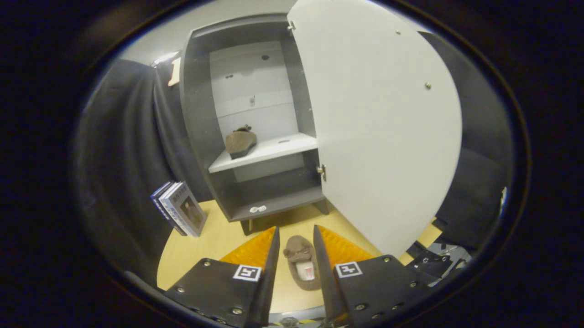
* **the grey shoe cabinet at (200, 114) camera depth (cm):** 36.2
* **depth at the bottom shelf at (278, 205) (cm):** 49.0
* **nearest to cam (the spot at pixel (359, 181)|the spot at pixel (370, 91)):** spot at pixel (370, 91)
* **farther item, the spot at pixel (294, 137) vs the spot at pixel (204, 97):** spot at pixel (294, 137)
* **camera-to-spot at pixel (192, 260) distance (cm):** 35.3
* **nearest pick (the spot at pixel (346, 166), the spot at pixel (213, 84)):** spot at pixel (346, 166)
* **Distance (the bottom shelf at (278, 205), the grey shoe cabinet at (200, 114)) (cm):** 42.7
